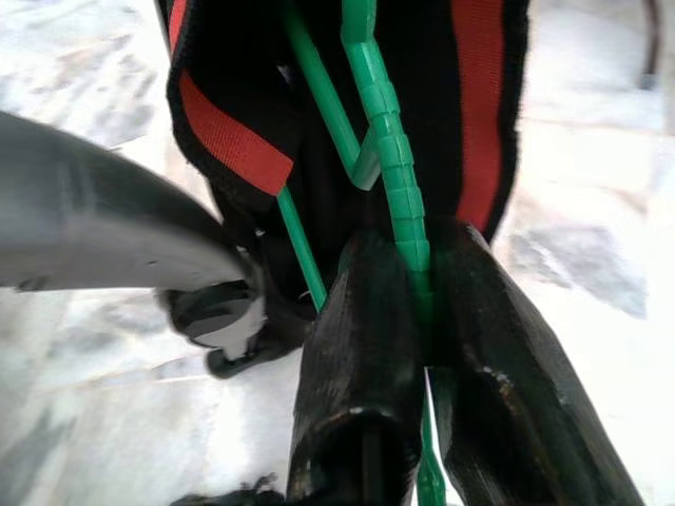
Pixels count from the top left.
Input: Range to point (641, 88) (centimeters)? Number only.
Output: 87.8
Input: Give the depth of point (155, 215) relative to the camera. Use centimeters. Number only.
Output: 28.9
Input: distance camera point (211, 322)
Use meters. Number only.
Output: 0.405
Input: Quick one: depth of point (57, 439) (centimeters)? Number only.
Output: 72.1
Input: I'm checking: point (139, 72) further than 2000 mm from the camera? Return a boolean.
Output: False
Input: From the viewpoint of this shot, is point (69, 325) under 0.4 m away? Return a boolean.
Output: False
